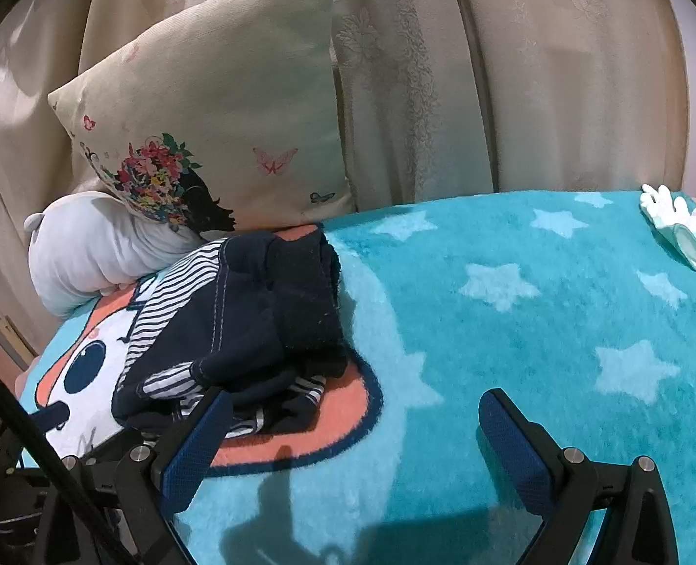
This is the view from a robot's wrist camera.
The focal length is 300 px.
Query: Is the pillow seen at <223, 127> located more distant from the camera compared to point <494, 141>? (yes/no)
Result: No.
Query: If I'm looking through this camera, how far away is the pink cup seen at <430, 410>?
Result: Not in the image.
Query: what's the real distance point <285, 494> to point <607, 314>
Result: Around 22.4 cm.
